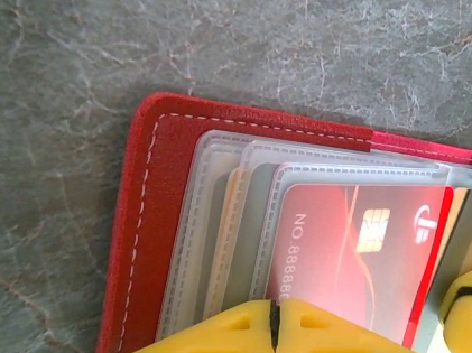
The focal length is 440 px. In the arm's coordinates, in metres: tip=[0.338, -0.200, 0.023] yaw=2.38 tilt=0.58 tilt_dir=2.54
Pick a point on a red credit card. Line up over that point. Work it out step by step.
Red credit card: at (346, 238)
Where the gripper would land: (244, 291)
Error right in the image: about 0.022 m
Error up in the image: about 0.012 m
Image right, in the arm's axes = (cos(yaw), sin(yaw)) = (cos(2.38), sin(2.38)) = (-0.724, 0.690)
Image up, in the arm's axes = (-sin(yaw), cos(yaw)) = (-0.690, -0.724)
Move = error right * image right + error up * image up = 0.022 * (-0.724, 0.690) + 0.012 * (-0.690, -0.724) = (-0.024, 0.006) m
Target = tip + move = (0.338, -0.200) + (-0.024, 0.006) = (0.314, -0.194) m
Length of the move = sqrt((-0.024)^2 + 0.006^2) = 0.025 m
Lined up to begin with (within 0.02 m)? 0.025 >= 0.02, so no
